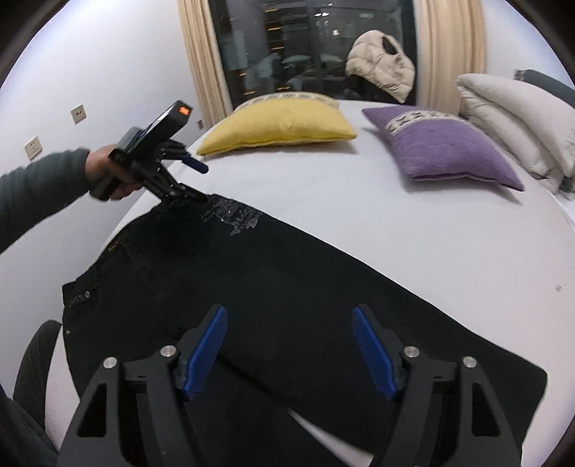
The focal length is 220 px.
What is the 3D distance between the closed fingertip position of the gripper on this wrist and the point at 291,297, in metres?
0.127

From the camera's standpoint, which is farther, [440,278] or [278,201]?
[278,201]

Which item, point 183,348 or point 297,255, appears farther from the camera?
point 297,255

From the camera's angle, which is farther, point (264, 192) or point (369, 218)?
point (264, 192)

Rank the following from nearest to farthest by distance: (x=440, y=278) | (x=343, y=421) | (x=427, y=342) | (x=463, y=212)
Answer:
(x=343, y=421) < (x=427, y=342) < (x=440, y=278) < (x=463, y=212)

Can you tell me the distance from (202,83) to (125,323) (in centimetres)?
215.4

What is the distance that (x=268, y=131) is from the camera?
527mm

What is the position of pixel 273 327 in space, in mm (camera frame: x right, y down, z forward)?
(-14, 82, 226)

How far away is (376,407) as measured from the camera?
0.155 meters

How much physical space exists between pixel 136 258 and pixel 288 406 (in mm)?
319

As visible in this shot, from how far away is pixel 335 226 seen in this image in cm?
33.5

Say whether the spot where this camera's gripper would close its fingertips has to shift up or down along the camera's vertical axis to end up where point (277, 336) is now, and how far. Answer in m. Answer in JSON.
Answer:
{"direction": "down", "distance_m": 0.052}

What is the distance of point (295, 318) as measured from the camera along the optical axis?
0.769 feet

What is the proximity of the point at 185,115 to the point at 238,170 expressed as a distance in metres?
0.243

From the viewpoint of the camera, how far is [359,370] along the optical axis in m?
0.178

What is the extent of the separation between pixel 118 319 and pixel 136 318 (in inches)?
1.68

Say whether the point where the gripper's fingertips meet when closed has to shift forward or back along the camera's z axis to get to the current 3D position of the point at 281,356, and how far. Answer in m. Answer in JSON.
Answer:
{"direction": "forward", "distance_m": 0.072}

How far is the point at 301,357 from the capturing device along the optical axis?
0.650 ft

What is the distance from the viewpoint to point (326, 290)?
0.258 meters

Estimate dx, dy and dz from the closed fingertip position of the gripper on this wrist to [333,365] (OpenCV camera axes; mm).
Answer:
(43, 72, 56)

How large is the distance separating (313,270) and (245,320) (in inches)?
4.12

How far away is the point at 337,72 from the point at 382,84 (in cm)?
83.3

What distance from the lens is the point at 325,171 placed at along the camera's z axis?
444 mm

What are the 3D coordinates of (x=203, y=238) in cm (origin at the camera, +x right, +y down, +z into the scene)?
(-13.0, -1.9, 33.0)

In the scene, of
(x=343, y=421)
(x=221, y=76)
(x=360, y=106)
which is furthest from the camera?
(x=221, y=76)

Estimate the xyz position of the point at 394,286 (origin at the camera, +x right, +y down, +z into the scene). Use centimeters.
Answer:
(13.1, 4.3, 24.4)

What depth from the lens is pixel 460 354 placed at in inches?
6.68
